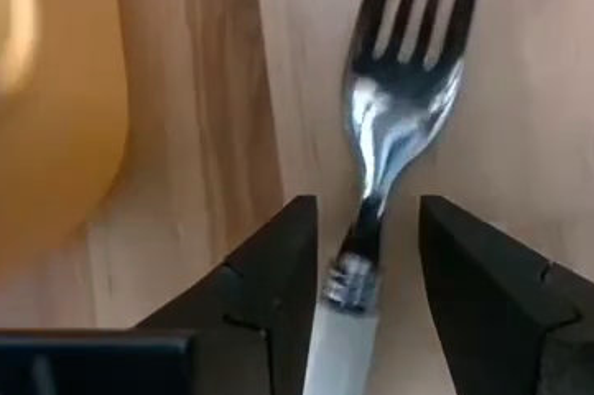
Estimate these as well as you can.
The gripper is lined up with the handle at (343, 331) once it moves 0.7 centimetres to the left and 2.2 centimetres down.
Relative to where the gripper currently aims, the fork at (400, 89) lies 0.6 centimetres to the right and 2.4 centimetres up.
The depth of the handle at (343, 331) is 11.0 centimetres.
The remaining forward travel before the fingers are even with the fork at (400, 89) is 1.4 centimetres.
